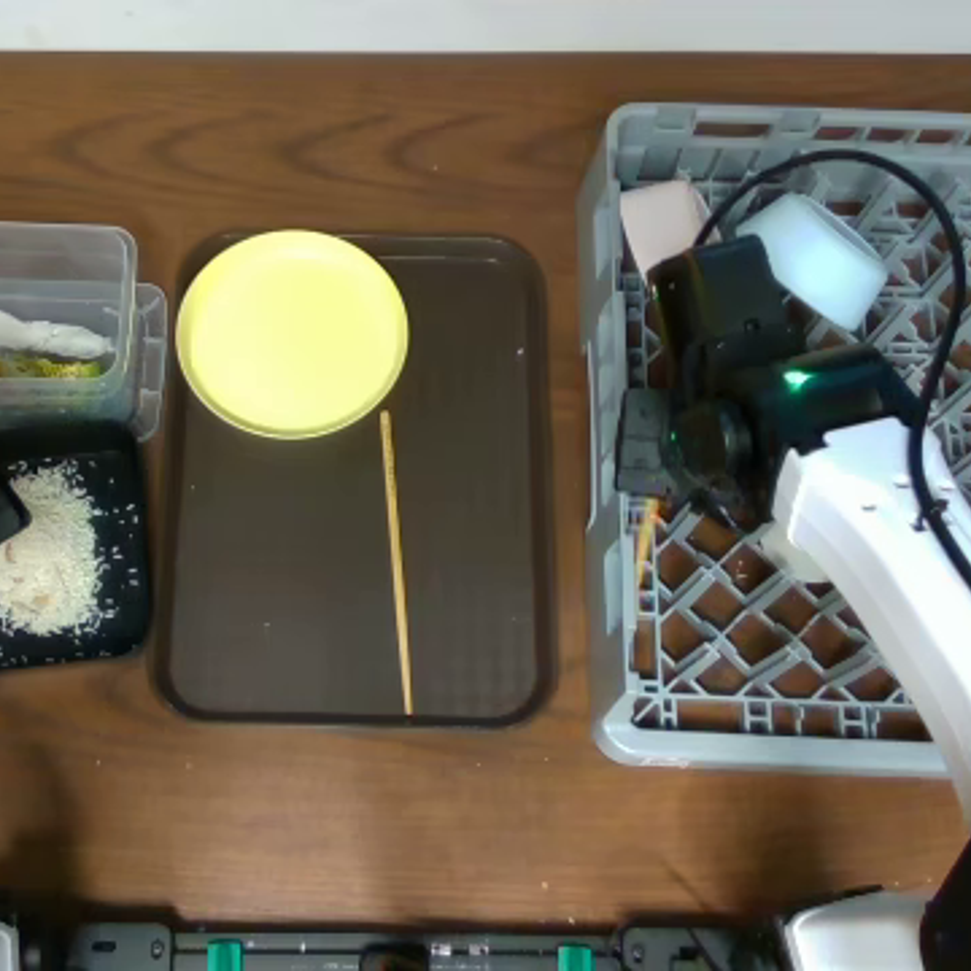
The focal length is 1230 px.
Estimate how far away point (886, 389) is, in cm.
55.0
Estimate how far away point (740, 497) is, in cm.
73.5
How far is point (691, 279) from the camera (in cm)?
63.6
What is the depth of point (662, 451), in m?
0.73
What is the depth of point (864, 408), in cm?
54.4
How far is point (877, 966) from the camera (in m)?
0.58
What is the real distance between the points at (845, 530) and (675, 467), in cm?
19.3
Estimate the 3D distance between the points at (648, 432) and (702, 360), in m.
0.11
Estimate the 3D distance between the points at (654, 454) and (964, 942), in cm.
34.5
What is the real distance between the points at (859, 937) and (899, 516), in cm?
22.8
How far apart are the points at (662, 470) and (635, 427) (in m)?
0.03
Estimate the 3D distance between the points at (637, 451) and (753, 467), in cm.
16.8
